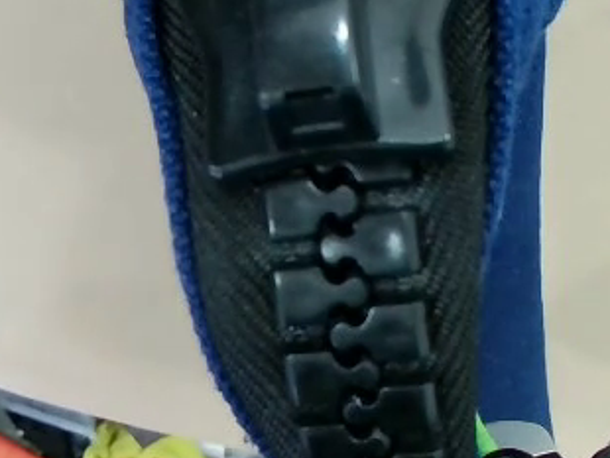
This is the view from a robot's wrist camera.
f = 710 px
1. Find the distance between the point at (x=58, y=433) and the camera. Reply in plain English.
In this image, the depth of the point at (x=58, y=433) is roughly 150.3 centimetres.
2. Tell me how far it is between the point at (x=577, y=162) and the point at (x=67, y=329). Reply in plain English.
From the point at (x=577, y=162) to the point at (x=67, y=329) it is 30.1 centimetres.
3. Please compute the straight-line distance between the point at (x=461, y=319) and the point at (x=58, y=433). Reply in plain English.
The distance separating the point at (x=461, y=319) and the point at (x=58, y=433) is roughly 161.5 centimetres.
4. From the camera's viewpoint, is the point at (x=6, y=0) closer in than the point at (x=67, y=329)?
yes
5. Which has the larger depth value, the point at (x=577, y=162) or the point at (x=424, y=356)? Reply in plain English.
Of the point at (x=577, y=162) and the point at (x=424, y=356), the one sitting further away is the point at (x=577, y=162).
